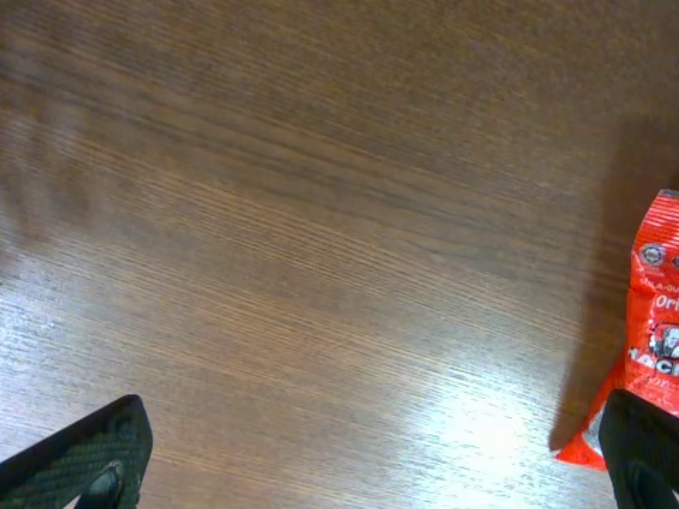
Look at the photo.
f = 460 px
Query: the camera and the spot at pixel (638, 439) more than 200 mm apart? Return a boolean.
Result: false
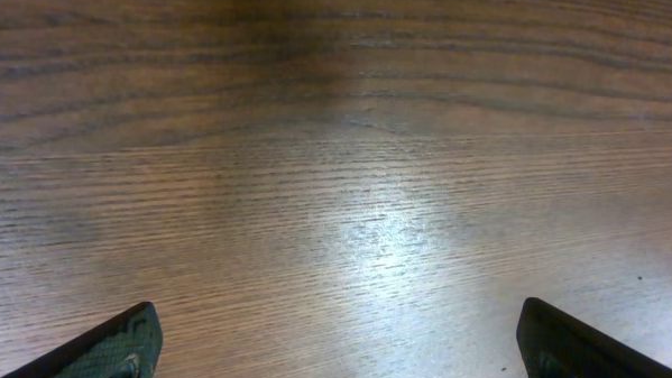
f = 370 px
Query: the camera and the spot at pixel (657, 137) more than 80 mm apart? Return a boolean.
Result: true
